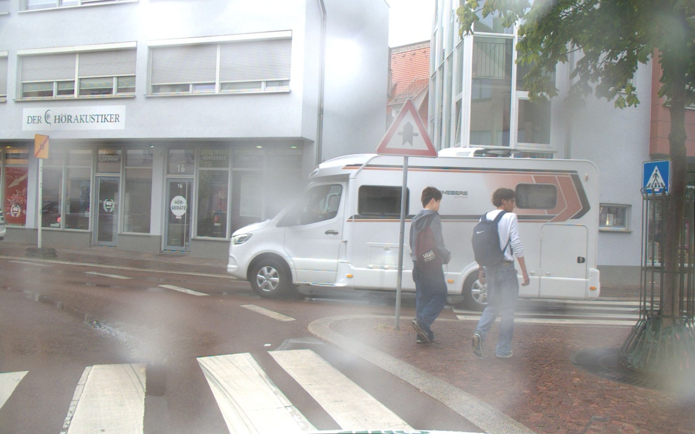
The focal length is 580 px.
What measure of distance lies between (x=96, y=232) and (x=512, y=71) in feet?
51.5

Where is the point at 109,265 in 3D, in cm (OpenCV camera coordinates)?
(-635, 129, 1520)

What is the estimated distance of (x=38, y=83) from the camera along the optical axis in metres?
18.6

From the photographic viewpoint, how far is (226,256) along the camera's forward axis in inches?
681

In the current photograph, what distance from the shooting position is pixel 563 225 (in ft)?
33.4

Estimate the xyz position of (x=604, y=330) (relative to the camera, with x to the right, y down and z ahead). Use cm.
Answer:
(343, 152, 796)

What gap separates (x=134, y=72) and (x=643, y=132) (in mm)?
14654

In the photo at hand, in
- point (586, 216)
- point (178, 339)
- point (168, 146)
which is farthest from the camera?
point (168, 146)

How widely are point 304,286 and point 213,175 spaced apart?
8341 mm

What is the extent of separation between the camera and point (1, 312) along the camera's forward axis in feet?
27.7

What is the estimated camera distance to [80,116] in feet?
59.1

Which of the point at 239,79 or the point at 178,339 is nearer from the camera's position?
the point at 178,339

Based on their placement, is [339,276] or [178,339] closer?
[178,339]

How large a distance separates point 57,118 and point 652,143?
689 inches

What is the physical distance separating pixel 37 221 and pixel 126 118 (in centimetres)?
544

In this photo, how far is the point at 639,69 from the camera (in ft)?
21.3

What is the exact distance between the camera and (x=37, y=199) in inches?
779

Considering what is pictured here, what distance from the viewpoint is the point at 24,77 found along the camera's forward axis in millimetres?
18861

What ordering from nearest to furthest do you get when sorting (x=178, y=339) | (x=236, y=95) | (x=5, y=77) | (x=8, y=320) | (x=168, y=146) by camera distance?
(x=178, y=339)
(x=8, y=320)
(x=236, y=95)
(x=168, y=146)
(x=5, y=77)

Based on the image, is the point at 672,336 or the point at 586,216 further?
the point at 586,216

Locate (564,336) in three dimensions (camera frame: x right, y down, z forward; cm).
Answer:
(273, 151, 754)

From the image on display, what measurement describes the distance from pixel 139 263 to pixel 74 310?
6.81 m

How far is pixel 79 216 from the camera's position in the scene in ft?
65.4
